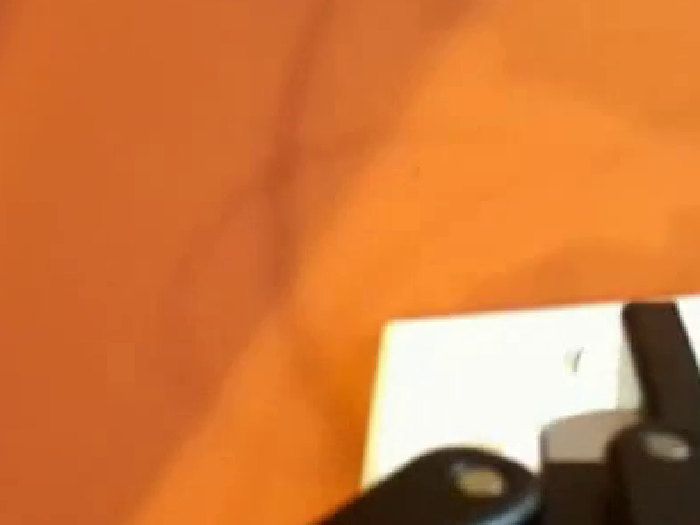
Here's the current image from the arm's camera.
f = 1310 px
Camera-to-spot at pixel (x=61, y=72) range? About 31.3 cm
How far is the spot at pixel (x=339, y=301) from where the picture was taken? About 25.6 cm
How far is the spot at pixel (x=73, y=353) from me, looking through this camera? About 26.5 cm
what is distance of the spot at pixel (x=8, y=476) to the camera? About 25.3 cm
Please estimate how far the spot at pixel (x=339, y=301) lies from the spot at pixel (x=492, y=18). About 7.7 cm
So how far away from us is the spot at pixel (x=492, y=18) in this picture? About 28.7 cm
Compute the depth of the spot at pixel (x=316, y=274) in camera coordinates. About 26.0 cm
